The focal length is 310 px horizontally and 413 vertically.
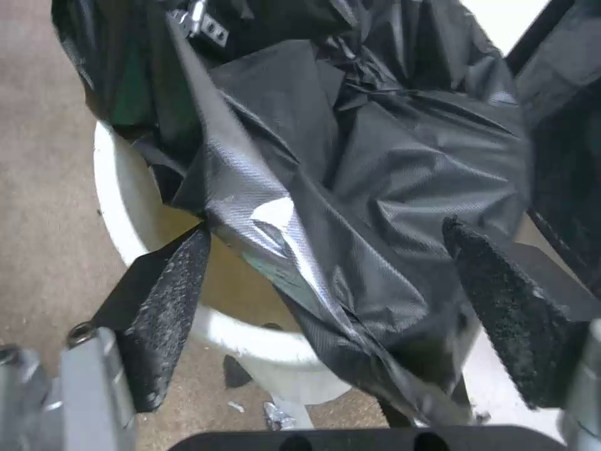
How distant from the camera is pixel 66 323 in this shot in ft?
1.390

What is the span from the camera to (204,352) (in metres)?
0.498
